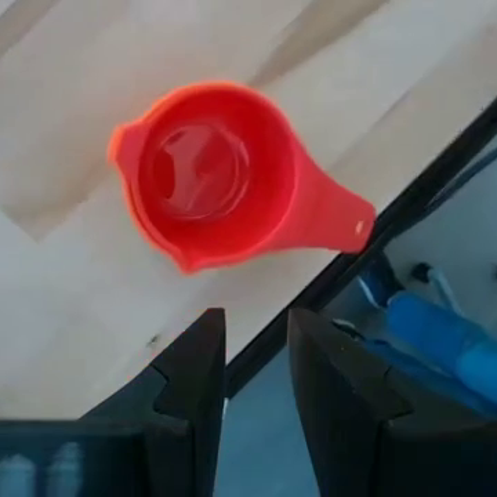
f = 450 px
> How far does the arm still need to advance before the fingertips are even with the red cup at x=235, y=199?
0.147 meters
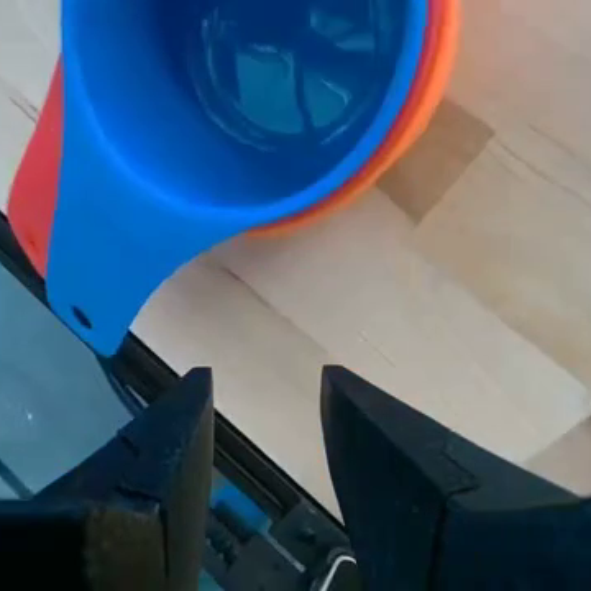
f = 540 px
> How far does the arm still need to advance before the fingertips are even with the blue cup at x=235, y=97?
0.068 meters
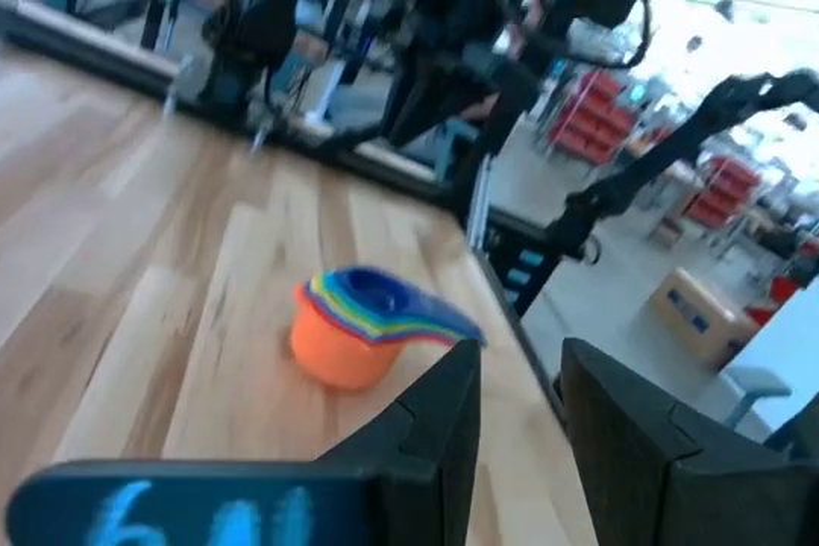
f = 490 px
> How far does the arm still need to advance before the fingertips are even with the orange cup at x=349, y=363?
0.208 meters
